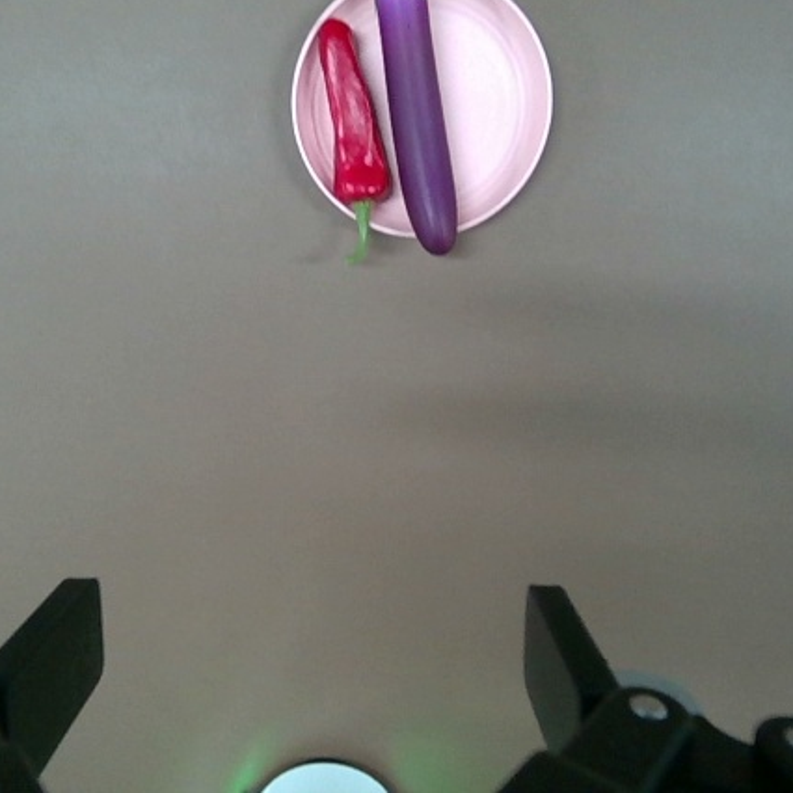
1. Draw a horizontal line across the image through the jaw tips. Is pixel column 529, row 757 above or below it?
below
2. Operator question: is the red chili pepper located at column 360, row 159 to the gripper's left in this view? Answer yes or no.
no
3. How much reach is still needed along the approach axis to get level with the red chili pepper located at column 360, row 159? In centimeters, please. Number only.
39.4
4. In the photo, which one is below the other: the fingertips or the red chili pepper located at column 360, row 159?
the fingertips
